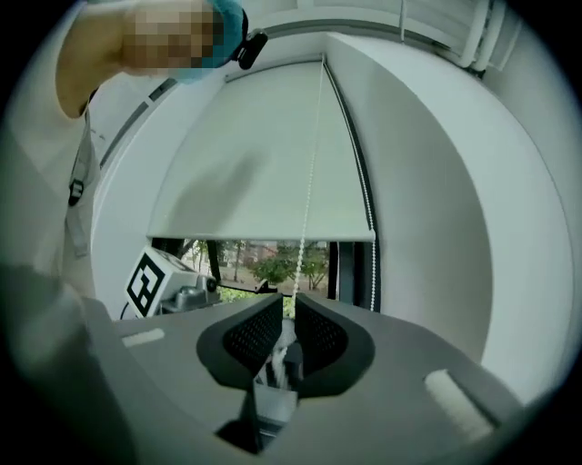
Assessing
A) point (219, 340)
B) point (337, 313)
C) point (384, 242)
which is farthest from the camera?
point (384, 242)

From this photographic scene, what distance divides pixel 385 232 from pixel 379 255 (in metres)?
0.05

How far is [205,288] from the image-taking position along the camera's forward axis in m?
0.14

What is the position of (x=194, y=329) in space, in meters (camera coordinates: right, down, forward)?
(-0.047, 0.047, 0.048)

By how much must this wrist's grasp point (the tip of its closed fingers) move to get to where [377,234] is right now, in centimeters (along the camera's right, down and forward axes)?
(19.3, -4.3, 16.5)

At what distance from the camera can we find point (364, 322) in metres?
0.06

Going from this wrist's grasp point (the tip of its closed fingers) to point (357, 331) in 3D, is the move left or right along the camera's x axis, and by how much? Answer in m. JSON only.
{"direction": "right", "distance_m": 0.039}

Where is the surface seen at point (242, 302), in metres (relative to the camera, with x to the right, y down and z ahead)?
(-0.034, 0.050, 0.084)

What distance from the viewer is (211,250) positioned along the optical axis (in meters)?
0.70

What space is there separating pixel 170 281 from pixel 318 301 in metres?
0.13

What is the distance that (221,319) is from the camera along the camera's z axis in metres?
0.06

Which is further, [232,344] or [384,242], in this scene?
[384,242]

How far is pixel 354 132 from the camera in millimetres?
350

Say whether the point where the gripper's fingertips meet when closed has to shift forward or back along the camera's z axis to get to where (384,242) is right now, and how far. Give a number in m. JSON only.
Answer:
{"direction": "forward", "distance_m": 0.137}

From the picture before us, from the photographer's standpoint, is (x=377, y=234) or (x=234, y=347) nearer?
(x=234, y=347)

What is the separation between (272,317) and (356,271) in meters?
0.27

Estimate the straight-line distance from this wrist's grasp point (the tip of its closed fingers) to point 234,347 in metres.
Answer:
0.06

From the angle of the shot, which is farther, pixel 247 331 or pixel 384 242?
pixel 384 242

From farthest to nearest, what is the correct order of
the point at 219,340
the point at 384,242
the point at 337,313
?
the point at 384,242 > the point at 337,313 > the point at 219,340

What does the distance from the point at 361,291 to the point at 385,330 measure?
0.26 meters

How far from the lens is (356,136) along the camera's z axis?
0.34m

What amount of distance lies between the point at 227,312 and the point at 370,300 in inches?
10.93

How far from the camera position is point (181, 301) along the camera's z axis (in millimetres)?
94

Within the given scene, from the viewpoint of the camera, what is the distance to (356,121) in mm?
331

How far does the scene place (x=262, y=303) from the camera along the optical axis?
8.6cm

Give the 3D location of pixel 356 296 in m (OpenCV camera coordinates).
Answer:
(0.148, 0.156, 0.287)

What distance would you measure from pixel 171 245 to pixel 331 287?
0.75 meters
